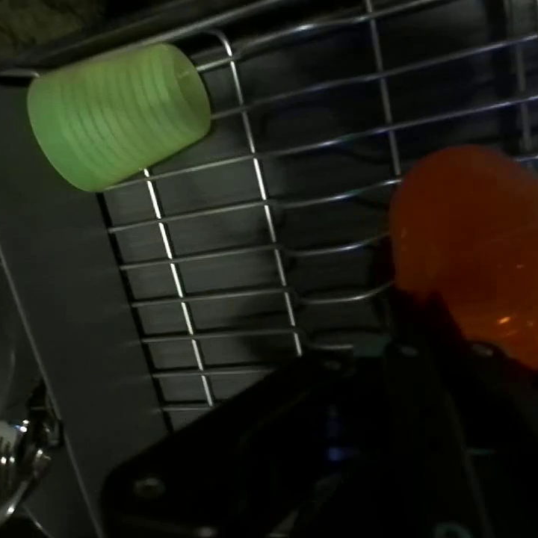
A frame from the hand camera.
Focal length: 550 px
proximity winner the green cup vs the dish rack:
green cup
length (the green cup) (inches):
4.0
